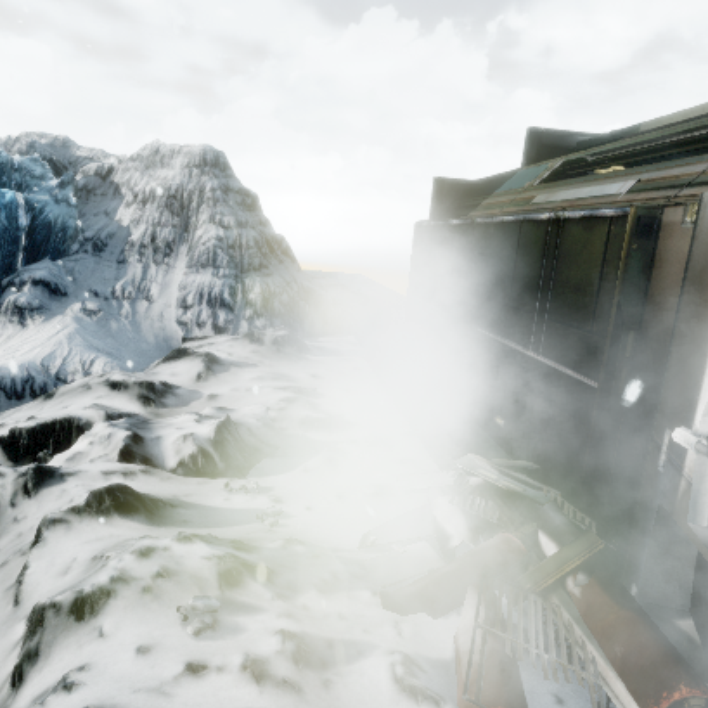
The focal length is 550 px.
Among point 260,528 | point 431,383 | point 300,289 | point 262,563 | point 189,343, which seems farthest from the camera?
point 300,289

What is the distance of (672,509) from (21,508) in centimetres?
518

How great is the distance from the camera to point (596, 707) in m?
2.97

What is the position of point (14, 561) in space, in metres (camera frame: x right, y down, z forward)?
(-2.63, 1.61, 4.20)

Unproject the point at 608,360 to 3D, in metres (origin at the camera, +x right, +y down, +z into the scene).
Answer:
(2.11, 0.05, 4.68)

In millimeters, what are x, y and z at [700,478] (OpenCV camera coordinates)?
(1880, 676, 3091)

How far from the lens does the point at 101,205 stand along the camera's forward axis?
1612 centimetres

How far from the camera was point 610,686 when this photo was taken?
3202 mm

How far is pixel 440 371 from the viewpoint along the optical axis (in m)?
9.06

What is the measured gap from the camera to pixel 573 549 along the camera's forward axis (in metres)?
4.04

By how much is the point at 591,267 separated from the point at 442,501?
2.46 m

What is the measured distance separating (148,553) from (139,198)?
14005 millimetres

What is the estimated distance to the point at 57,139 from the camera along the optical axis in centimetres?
1858

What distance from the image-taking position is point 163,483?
18.2 feet

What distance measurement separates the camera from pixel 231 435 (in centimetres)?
627

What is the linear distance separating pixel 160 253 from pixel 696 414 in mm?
13243

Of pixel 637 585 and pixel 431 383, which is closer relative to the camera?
pixel 637 585

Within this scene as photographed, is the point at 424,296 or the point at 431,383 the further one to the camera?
the point at 424,296

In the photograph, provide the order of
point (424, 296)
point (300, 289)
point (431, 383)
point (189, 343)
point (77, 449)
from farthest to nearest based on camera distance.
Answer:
point (300, 289) → point (189, 343) → point (424, 296) → point (431, 383) → point (77, 449)

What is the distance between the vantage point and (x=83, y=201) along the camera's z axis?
53.5 feet

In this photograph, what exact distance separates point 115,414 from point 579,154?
23.0ft

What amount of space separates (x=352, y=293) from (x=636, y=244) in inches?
574

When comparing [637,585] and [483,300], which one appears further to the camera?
[483,300]
